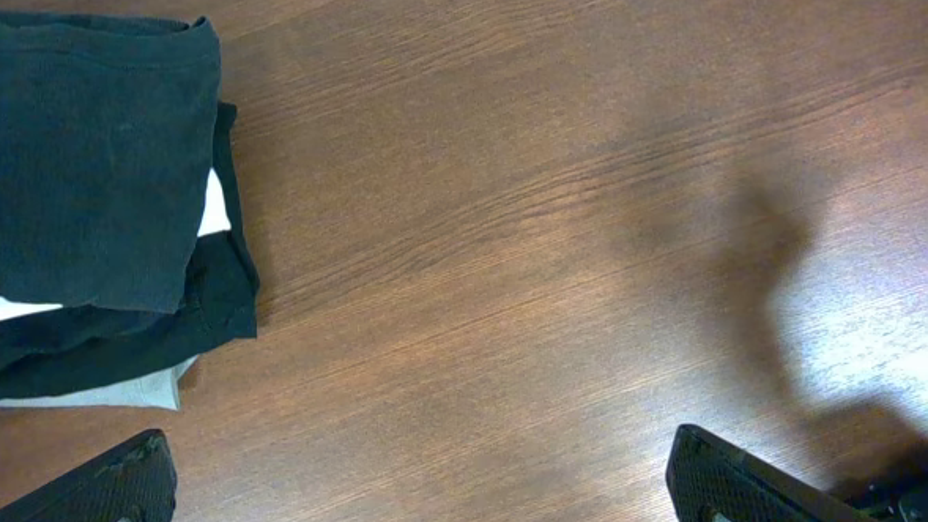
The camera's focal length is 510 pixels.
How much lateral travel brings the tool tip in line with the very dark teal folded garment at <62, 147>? 0.249 m to the left
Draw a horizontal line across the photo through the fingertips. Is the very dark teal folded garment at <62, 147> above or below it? Above
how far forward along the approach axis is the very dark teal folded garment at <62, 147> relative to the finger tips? Roughly 0.278 m
